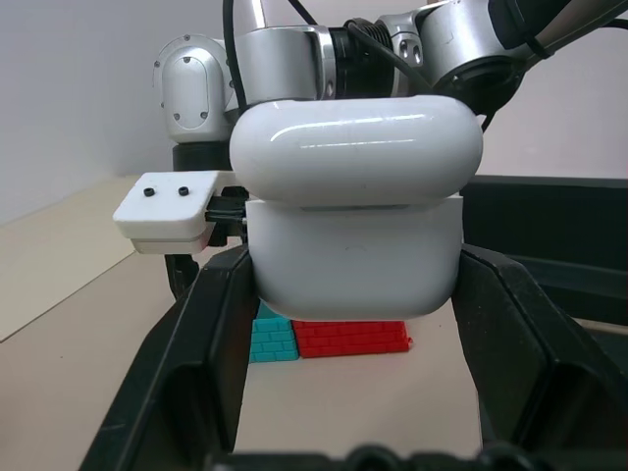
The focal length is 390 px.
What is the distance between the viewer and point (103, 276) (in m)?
0.418

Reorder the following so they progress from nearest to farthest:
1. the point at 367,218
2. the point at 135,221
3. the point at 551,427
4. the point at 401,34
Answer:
the point at 551,427, the point at 367,218, the point at 135,221, the point at 401,34

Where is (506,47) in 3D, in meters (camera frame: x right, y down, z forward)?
(0.120, -0.119, 0.239)

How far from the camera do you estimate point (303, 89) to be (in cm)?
24.4

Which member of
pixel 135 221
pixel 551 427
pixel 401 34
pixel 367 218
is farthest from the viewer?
pixel 401 34

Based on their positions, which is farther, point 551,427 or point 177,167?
point 177,167

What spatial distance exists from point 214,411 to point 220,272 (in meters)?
0.028

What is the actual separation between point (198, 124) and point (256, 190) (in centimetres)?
19.2

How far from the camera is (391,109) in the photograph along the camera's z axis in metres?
0.072

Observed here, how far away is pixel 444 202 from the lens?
8.3 cm

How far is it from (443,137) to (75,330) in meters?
0.363

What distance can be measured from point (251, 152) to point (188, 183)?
14.9 centimetres

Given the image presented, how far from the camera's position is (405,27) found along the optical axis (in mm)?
253

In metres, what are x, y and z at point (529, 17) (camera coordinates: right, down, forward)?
(0.126, -0.130, 0.225)

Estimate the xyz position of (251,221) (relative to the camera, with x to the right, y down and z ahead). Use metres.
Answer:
(-0.015, -0.004, 0.089)

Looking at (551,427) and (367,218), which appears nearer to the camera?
(551,427)

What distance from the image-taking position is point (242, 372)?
0.273ft

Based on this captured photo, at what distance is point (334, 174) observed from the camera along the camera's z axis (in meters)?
0.072

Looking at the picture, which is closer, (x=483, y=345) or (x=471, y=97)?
(x=483, y=345)

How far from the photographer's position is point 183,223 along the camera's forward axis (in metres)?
0.186

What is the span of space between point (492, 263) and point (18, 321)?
43.4cm

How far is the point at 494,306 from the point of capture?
74mm
